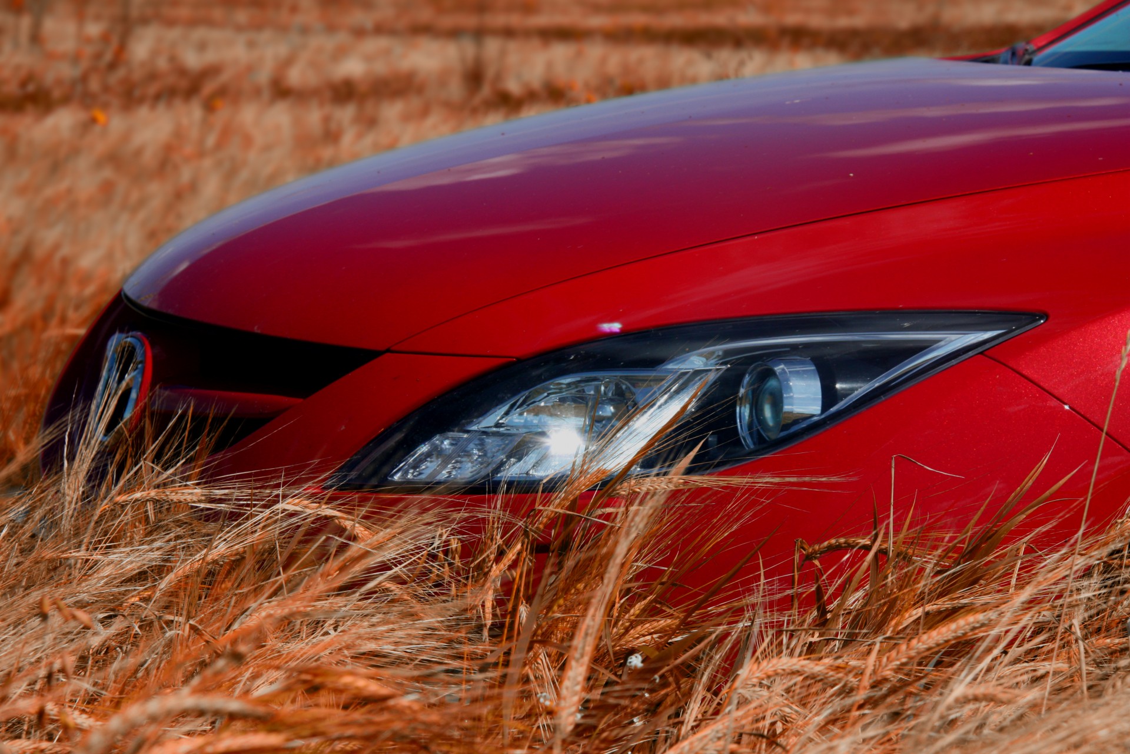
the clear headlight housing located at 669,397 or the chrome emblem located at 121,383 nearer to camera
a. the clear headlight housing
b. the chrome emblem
a. the clear headlight housing
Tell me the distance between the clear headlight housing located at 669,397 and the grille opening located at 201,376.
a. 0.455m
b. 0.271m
a. 0.455m
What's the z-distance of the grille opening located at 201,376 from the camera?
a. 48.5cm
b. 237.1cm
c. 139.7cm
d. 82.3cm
c. 139.7cm
